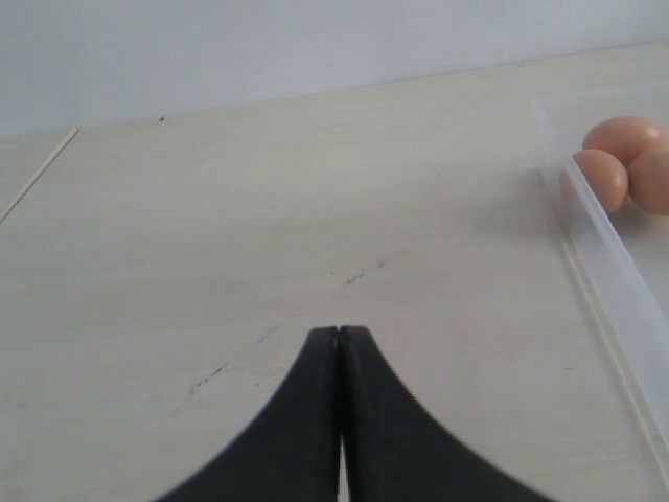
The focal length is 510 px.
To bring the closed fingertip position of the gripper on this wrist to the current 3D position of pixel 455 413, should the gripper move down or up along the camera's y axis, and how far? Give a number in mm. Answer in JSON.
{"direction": "down", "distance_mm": 67}

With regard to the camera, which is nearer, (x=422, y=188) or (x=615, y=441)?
(x=615, y=441)

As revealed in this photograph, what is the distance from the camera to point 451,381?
29.2 cm

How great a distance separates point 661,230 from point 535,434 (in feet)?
0.65

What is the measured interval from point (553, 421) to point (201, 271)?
0.872 feet

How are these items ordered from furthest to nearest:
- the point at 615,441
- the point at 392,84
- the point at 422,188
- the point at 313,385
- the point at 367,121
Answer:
the point at 392,84, the point at 367,121, the point at 422,188, the point at 615,441, the point at 313,385

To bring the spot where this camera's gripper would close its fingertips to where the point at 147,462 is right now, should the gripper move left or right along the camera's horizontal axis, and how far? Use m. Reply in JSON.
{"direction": "left", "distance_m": 0.101}

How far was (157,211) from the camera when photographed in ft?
1.60

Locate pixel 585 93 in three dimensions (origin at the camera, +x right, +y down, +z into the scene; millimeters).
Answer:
(210, -111, 430)

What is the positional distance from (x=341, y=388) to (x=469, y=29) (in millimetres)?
605

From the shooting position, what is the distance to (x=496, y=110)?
55.2 centimetres

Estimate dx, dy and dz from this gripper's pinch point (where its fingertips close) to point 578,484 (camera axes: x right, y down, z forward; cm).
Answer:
(11.1, 8.6, 11.9)

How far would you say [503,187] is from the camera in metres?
0.43

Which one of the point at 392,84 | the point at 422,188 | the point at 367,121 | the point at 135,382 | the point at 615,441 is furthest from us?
the point at 392,84

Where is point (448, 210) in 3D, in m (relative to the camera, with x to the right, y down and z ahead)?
(0.095, -0.014, 0.419)

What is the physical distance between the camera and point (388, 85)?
0.65 m

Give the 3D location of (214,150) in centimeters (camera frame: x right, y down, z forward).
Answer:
(-13.2, -8.7, 57.6)

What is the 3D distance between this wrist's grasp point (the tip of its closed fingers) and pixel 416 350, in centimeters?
20.4

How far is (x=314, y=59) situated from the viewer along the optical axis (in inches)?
24.99

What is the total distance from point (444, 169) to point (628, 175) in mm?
150

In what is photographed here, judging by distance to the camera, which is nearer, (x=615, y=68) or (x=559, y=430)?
(x=559, y=430)

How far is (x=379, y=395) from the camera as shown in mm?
86

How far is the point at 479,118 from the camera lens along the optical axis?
1.778ft

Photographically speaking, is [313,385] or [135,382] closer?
[313,385]

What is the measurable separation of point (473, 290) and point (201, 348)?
0.18 meters

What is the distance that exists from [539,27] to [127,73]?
0.51 metres

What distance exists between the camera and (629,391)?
273 millimetres
